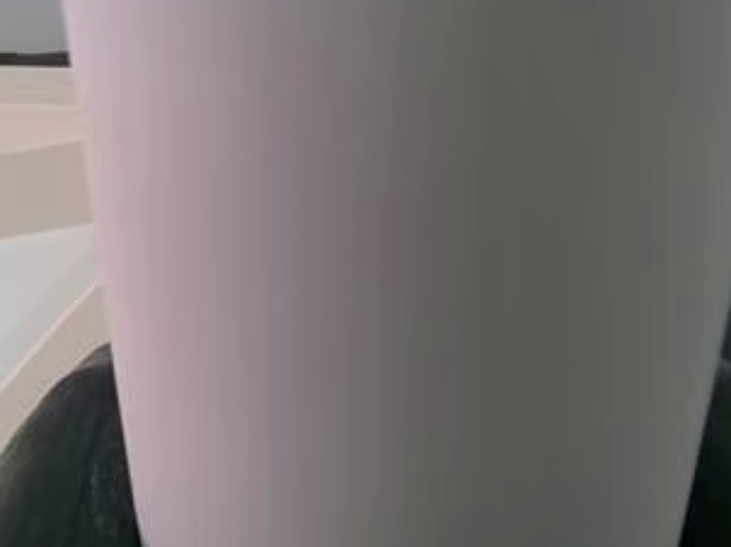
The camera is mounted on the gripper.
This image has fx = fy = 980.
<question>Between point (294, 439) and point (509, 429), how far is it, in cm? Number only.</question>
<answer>1.2</answer>
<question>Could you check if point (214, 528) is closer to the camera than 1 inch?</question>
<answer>no</answer>
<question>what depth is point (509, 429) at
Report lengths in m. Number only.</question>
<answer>0.053</answer>
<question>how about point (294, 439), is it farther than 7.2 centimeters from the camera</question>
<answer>no</answer>
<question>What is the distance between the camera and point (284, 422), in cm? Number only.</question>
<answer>5.3</answer>
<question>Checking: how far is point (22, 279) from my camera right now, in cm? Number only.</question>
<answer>31.4</answer>
